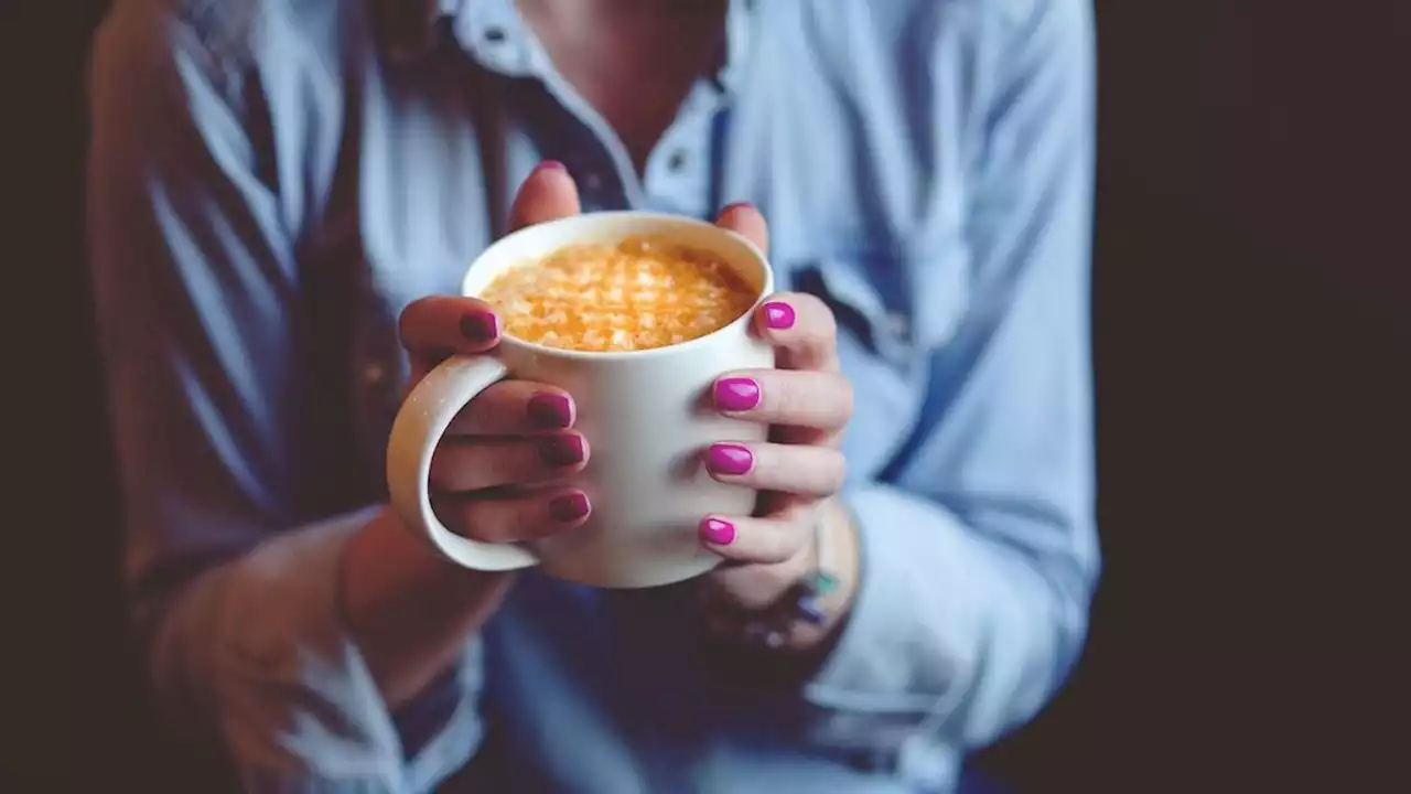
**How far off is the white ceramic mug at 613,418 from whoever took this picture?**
50.4 centimetres

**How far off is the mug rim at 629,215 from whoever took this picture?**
57.8 centimetres

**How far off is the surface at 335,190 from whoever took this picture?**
70.3 centimetres

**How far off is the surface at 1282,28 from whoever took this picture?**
69.2 centimetres

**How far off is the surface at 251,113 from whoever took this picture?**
68.8 centimetres

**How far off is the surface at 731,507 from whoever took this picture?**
54.0 centimetres

